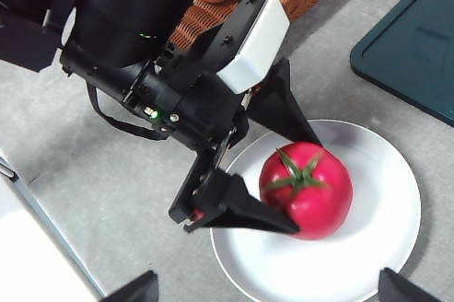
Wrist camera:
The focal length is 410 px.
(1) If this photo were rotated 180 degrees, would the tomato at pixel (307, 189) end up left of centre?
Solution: Yes.
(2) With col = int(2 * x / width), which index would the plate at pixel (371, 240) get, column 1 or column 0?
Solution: Column 1.
